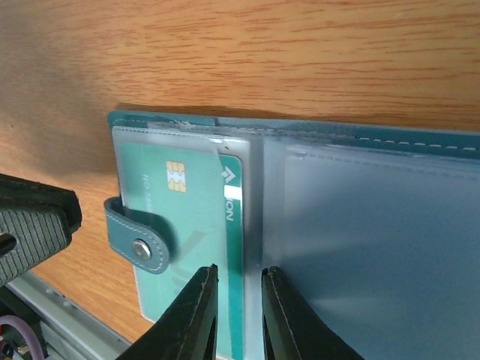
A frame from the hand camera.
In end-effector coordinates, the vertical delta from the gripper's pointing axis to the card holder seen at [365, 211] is three centimetres up.
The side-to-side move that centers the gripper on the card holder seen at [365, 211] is three centimetres right.
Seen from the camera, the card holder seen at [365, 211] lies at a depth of seven centimetres.
